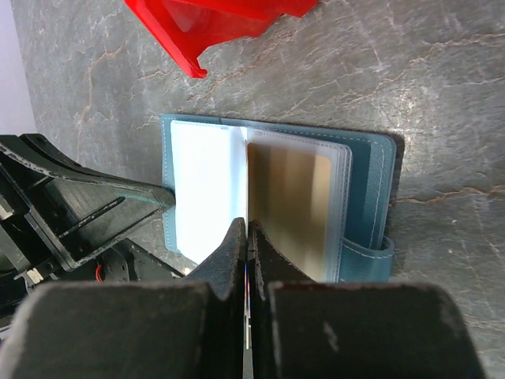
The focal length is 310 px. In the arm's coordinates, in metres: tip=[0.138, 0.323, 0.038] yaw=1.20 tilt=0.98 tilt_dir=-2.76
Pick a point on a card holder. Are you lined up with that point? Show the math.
Card holder: pixel (367, 252)
Where the gripper would land if lowered straight down: (275, 216)
Error right in the image ≈ 0.051 m
Error up in the image ≈ -0.005 m
Image right, in the arm's axes = (cos(yaw), sin(yaw)) = (cos(1.20), sin(1.20)) = (0.362, 0.932)
Image up, in the arm's axes = (-sin(yaw), cos(yaw)) = (-0.932, 0.362)
Move = error right * image right + error up * image up = 0.051 * (0.362, 0.932) + (-0.005) * (-0.932, 0.362) = (0.023, 0.046) m
Target = tip + move = (0.138, 0.323) + (0.023, 0.046) = (0.161, 0.369) m
Distance to move = sqrt(0.023^2 + 0.046^2) = 0.051 m
Lined up (within 0.02 m)? 0.051 >= 0.02, so no
